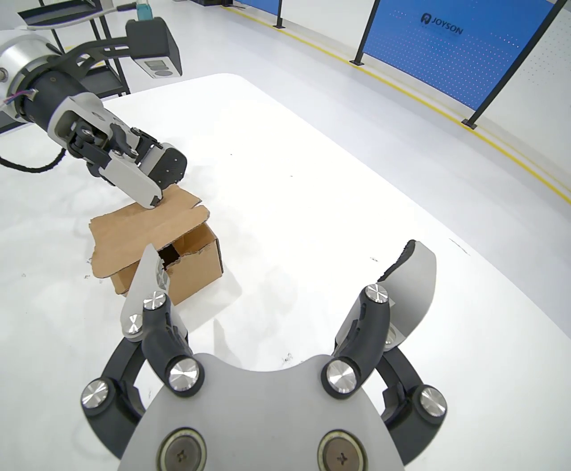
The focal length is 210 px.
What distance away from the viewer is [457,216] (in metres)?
1.280

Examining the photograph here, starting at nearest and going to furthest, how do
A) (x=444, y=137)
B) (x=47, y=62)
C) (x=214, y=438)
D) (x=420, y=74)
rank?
(x=214, y=438) < (x=47, y=62) < (x=444, y=137) < (x=420, y=74)

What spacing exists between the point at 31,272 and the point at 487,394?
0.529m

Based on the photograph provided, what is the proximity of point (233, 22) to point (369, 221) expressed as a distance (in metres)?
3.765

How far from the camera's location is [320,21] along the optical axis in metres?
2.431

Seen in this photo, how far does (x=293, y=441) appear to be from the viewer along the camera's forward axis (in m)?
0.048

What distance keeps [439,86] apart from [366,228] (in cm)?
267.1

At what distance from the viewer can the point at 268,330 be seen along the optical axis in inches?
8.97

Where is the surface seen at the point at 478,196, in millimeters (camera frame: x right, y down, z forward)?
(1496, -260, 1395)

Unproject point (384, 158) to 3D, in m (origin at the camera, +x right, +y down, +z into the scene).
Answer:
(0.839, -0.537, 1.504)

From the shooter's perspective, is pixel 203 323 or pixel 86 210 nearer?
pixel 203 323

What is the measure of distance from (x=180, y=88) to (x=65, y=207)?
0.350m

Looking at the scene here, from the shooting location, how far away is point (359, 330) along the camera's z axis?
0.218 ft

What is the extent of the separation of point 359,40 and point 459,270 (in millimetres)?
3068

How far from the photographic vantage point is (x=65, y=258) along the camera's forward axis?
25.1 cm

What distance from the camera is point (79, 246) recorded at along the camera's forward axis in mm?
260

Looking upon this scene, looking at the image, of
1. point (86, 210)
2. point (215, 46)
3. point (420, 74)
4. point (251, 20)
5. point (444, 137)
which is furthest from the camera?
point (251, 20)

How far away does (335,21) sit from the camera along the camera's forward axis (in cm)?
231.1

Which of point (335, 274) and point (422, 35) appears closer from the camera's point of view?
point (335, 274)

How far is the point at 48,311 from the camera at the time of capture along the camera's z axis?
21.9cm

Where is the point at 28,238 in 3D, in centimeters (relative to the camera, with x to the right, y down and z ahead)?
(-29.9, 0.6, 26.0)

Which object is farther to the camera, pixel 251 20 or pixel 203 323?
pixel 251 20

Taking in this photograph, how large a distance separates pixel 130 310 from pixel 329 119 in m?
1.947
